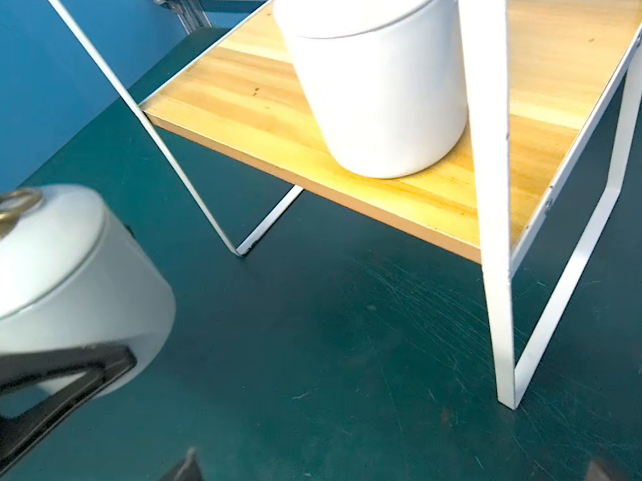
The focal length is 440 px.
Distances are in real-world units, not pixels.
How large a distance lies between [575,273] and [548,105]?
0.163 meters

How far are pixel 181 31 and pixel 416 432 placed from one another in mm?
818

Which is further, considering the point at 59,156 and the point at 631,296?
the point at 59,156

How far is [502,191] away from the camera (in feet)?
0.442

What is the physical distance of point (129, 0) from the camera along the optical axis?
78.7 cm

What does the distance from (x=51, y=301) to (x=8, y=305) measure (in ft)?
0.045

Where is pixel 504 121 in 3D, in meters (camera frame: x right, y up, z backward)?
(0.052, 0.031, -0.117)

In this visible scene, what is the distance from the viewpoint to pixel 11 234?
7.55 inches

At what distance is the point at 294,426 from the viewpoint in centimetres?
33.0

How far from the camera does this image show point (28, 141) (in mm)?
709

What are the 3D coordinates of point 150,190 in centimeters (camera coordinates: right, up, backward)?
(-20.7, 5.8, -58.3)

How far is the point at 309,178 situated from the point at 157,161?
437mm

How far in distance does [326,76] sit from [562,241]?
0.267m

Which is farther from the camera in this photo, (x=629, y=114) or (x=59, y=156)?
(x=59, y=156)

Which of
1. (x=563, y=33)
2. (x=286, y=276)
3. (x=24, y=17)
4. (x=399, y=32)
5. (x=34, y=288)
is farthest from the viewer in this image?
(x=24, y=17)

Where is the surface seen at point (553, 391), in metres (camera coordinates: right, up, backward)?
(0.160, -0.097, -0.277)

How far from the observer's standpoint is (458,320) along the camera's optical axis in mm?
334

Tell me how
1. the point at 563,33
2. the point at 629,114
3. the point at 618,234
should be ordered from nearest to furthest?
the point at 563,33 < the point at 629,114 < the point at 618,234

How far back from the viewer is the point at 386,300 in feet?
1.206

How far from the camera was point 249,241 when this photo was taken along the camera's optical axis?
0.461m

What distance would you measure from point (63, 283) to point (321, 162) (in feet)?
0.421

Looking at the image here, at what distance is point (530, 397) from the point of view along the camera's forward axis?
28.1 cm

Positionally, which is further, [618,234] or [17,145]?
[17,145]
